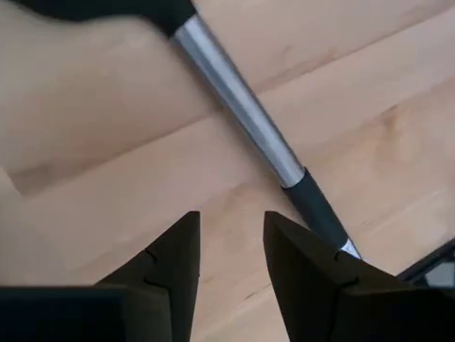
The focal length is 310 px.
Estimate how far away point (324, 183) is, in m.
0.215
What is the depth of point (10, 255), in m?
0.158
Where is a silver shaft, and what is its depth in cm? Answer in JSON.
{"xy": [193, 37], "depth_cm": 14.6}
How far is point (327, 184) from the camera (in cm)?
21.6
